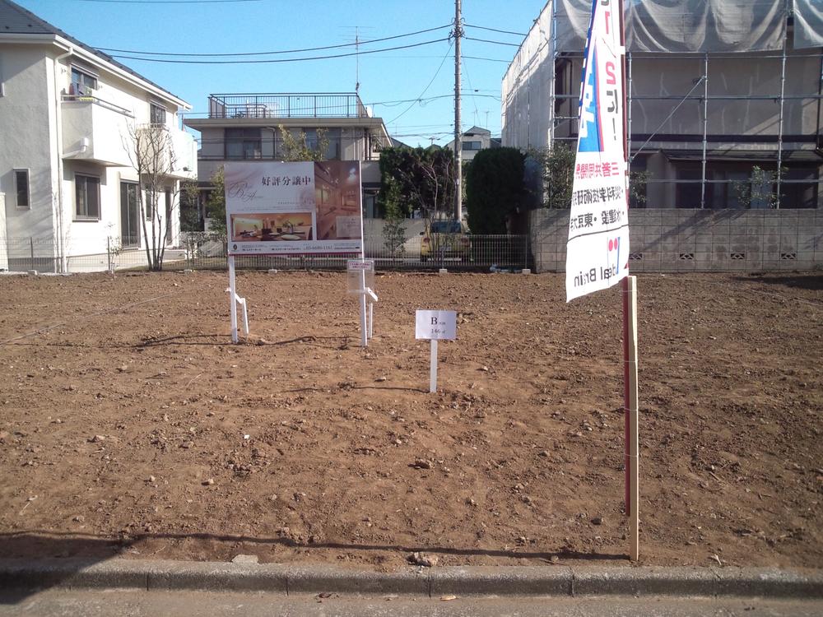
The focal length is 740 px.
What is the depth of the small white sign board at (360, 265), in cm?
982.8
